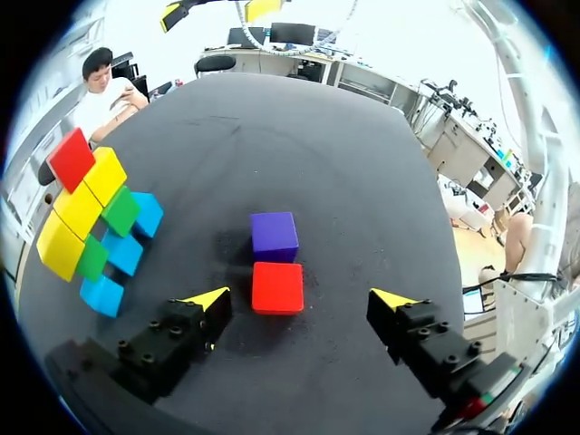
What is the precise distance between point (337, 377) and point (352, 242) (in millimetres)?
120

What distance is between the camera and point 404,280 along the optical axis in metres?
0.16

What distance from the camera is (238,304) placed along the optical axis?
0.13m

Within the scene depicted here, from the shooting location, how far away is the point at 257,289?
10.8 cm

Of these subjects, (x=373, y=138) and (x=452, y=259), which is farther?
(x=373, y=138)

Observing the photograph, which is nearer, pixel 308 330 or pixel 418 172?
pixel 308 330

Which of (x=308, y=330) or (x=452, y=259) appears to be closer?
(x=308, y=330)

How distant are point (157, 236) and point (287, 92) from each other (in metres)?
0.42

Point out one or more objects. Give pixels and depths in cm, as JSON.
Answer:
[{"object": "loose red cube", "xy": [278, 286], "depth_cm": 11.1}, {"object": "purple cube", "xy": [274, 236], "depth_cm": 12.9}]

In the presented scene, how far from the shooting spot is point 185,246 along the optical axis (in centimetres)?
14.4

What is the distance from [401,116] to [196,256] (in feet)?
1.95

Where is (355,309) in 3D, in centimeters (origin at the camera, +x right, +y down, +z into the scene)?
(4.5, 7.0, 13.7)

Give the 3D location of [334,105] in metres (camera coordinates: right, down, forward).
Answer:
(0.082, -0.265, 0.373)

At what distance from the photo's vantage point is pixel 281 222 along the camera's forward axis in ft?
0.45

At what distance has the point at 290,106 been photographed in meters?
0.33

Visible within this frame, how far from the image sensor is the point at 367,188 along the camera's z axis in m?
0.22

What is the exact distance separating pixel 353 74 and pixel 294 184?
2.74m

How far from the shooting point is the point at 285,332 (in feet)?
0.39
